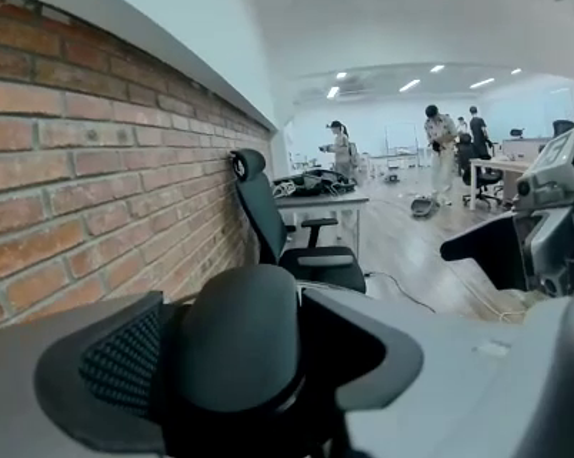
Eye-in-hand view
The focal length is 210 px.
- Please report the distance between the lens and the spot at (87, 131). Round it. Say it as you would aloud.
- Twenty-seven centimetres
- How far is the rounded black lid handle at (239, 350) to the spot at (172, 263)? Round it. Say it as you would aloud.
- Fifty-eight centimetres
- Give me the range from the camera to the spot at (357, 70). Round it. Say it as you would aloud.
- Two hundred thirty-nine centimetres
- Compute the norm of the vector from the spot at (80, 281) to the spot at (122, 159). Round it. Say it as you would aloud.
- Twenty-eight centimetres
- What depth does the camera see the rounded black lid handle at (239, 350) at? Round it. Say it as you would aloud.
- Nine centimetres
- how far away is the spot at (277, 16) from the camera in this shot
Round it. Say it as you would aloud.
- Two hundred centimetres
